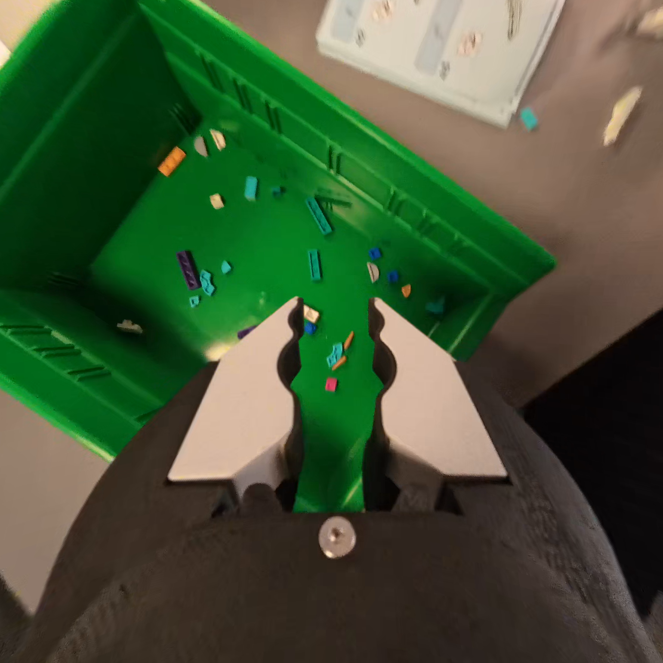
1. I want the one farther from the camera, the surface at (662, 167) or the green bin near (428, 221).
The surface at (662, 167) is farther.
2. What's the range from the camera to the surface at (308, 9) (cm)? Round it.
The surface at (308, 9) sits about 25 cm away.
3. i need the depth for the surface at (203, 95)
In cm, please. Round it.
22 cm.
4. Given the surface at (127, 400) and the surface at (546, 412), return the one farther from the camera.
The surface at (546, 412) sits farther back.
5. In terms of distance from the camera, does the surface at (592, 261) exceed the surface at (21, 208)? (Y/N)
Y
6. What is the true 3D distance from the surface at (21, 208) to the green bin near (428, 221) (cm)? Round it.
Estimated: 25 cm.
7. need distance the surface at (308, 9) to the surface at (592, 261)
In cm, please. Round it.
Roughly 32 cm in a straight line.
